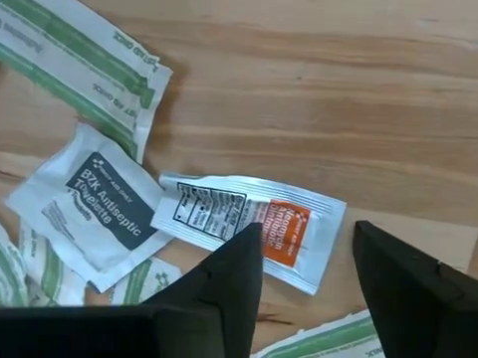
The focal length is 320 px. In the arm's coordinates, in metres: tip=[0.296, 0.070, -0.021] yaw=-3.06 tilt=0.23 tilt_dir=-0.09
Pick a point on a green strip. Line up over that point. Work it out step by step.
Green strip: at (105, 122)
Where the gripper would land: (314, 232)
Offset right in the picture: about -0.060 m
Offset up in the picture: about 0.038 m
Picture right, in the arm's axes = (cos(yaw), sin(yaw)) = (cos(-3.06), sin(-3.06)) = (-0.997, -0.082)
Picture up, in the arm's axes = (-sin(yaw), cos(yaw)) = (0.082, -0.997)
Move = offset right * picture right + offset up * picture up = -0.060 * (-0.997, -0.082) + 0.038 * (0.082, -0.997) = (0.063, -0.033) m
Goal = tip + move = (0.296, 0.070) + (0.063, -0.033) = (0.359, 0.037) m
Distance to move = sqrt(0.063^2 + (-0.033)^2) = 0.071 m
Lined up already (within 0.02 m)? 0.071 >= 0.02, so no
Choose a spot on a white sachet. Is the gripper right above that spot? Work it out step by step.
White sachet: at (88, 199)
Where the gripper would land: (314, 232)
Offset right in the picture: about -0.068 m
Offset up in the picture: about 0.015 m
Picture right, in the arm's axes = (cos(yaw), sin(yaw)) = (cos(-3.06), sin(-3.06)) = (-0.997, -0.082)
Picture up, in the arm's axes = (-sin(yaw), cos(yaw)) = (0.082, -0.997)
Move = offset right * picture right + offset up * picture up = -0.068 * (-0.997, -0.082) + 0.015 * (0.082, -0.997) = (0.069, -0.009) m
Goal = tip + move = (0.296, 0.070) + (0.069, -0.009) = (0.365, 0.061) m
Distance to move = sqrt(0.069^2 + (-0.009)^2) = 0.070 m
Lined up (within 0.02 m)? 0.070 >= 0.02, so no
